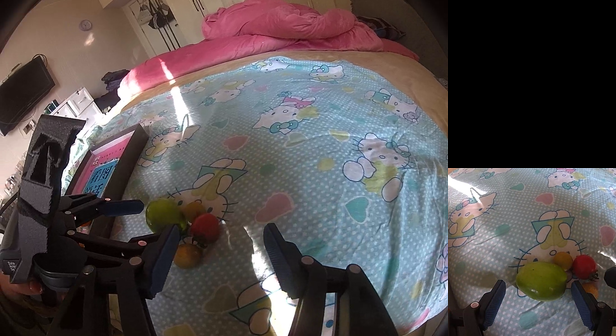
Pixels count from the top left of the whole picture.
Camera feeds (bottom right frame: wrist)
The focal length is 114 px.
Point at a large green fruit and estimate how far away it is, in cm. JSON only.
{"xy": [542, 281], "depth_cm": 10.3}
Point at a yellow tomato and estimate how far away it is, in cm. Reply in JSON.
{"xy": [563, 260], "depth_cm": 12.9}
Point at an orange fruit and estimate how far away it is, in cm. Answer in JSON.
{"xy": [593, 289], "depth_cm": 11.2}
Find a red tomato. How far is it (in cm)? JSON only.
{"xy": [584, 267], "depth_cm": 11.9}
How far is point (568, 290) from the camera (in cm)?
12.6
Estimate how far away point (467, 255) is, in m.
0.134
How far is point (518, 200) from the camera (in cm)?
17.7
